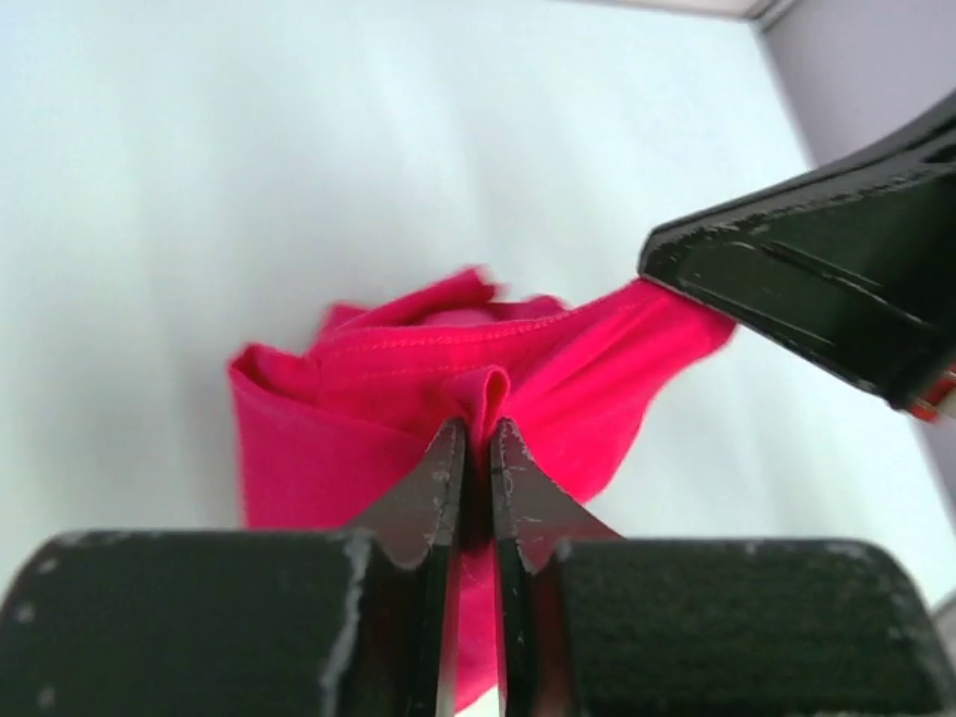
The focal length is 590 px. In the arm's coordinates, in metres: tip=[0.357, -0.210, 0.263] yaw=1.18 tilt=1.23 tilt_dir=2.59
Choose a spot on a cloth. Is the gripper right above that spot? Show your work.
Cloth: pixel (360, 439)
Where the gripper would land: (315, 503)
Error right in the image ≈ -0.024 m, after correcting for the viewing angle (in raw pixels, the point is right of the landing spot)
Error up in the image ≈ 0.001 m
Image right, in the arm's axes = (cos(yaw), sin(yaw)) = (cos(1.18), sin(1.18)) = (0.381, 0.925)
Image up, in the arm's axes = (-sin(yaw), cos(yaw)) = (-0.925, 0.381)
Move = error right × image right + error up × image up = -0.024 × (0.381, 0.925) + 0.001 × (-0.925, 0.381) = (-0.010, -0.022) m
Goal = tip + move = (0.357, -0.210) + (-0.010, -0.022) = (0.347, -0.232) m
Distance to move = √((-0.010)² + (-0.022)²) = 0.024 m
Lined up (within 0.02 m)? 0.024 ≥ 0.02, so no
